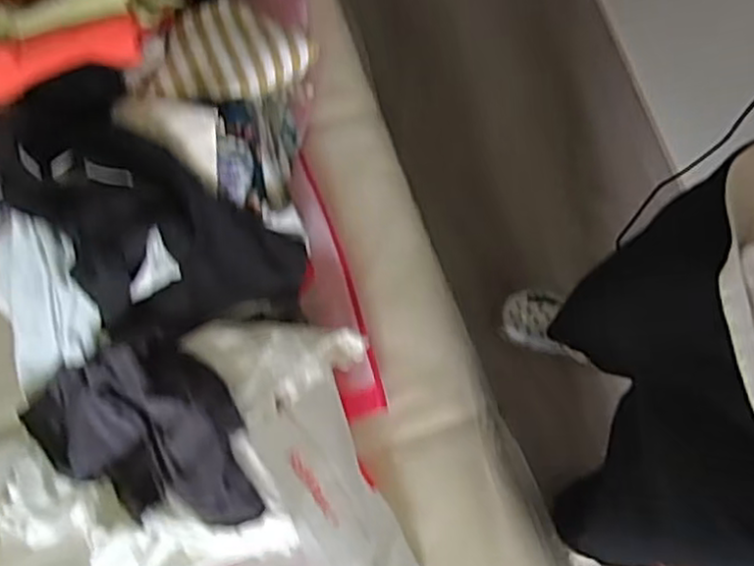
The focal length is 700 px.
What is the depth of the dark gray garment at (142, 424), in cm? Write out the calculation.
Edge pixels: (45, 383), (264, 513)
Physical size ≈ 28.5 cm
Size in the image = sqrt((264 - 45)^2 + (513 - 383)^2) = 255 px
Depth = focal length * physical size / size in the image = 700 * 28.5 / 255 = 78.2 cm
